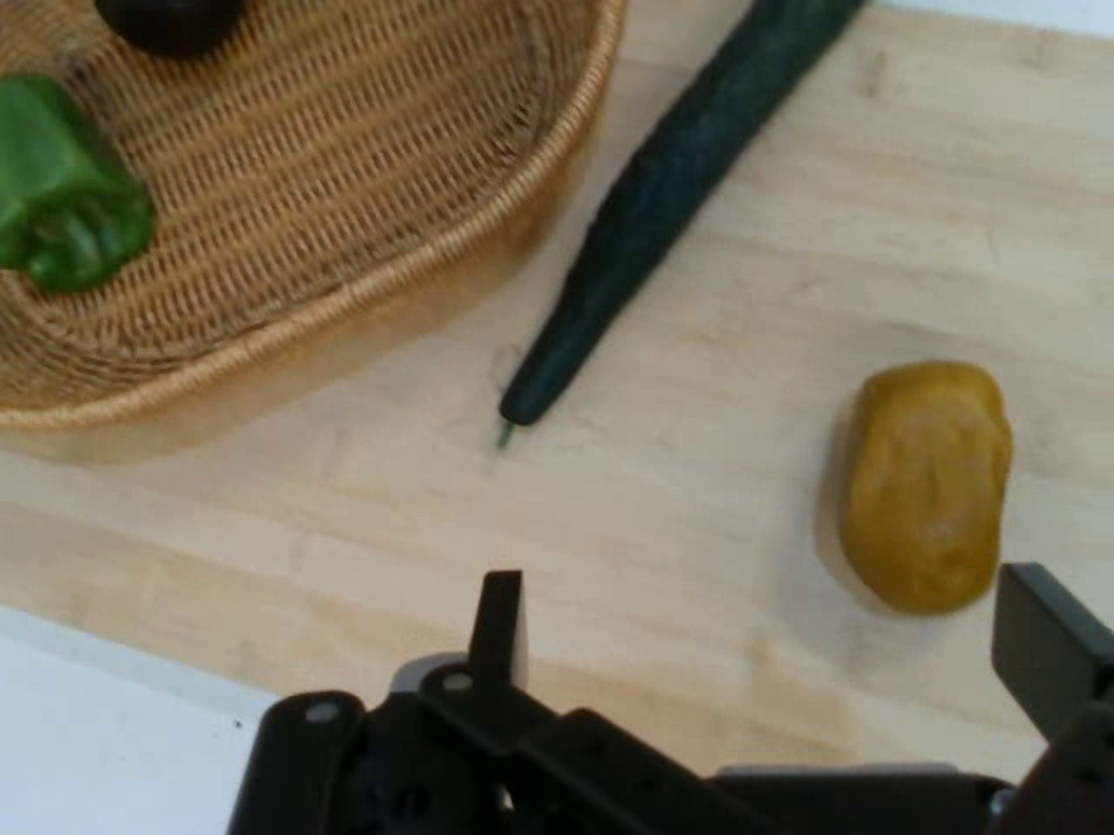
- distance camera to the green bell pepper: 0.43 meters
- the yellow-brown potato size along longest axis: 0.09 meters
- the wooden cutting board at [733, 505]–the yellow-brown potato at [925, 484] distance: 0.08 meters
- the wooden cutting board range from camera: 0.43 meters
- depth order the yellow-brown potato vs the long dark cucumber - farther: the long dark cucumber
